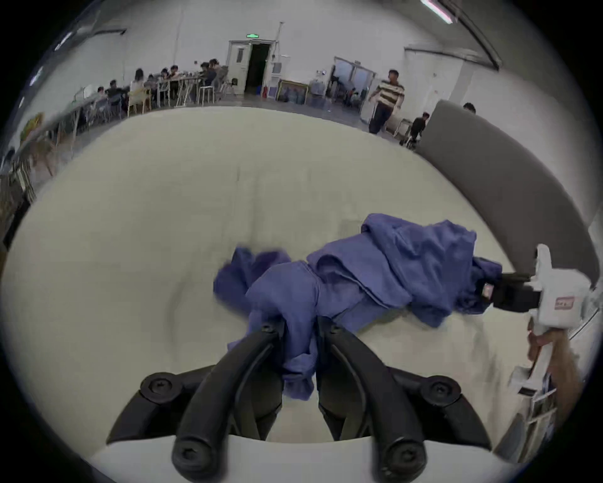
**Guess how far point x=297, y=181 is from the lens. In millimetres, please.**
That's 306mm.

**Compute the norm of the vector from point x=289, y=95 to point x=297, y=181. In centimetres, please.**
Around 625.4cm, point to point.

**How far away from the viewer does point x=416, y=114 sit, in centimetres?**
Roughly 536.3cm.

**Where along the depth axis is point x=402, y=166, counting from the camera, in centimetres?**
Roughly 60.0cm from the viewpoint.

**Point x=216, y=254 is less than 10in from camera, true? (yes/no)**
yes

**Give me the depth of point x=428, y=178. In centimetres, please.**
Point x=428, y=178 sits about 63.6cm away.

